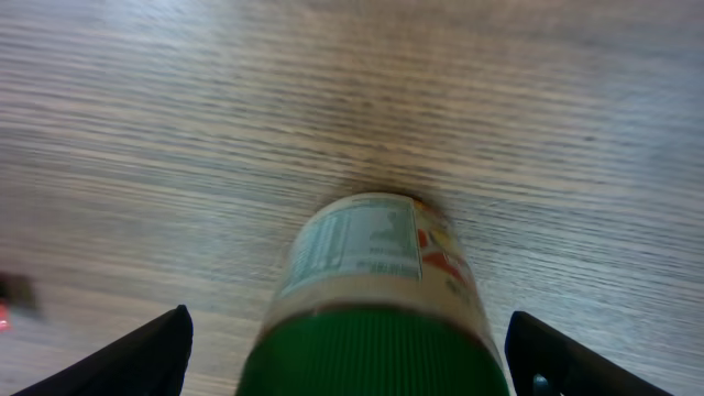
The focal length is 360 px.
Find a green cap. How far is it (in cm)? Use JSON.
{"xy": [360, 351], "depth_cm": 6.6}
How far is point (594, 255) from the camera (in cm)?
13.6
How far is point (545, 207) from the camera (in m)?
0.130
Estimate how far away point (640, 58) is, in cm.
10.6
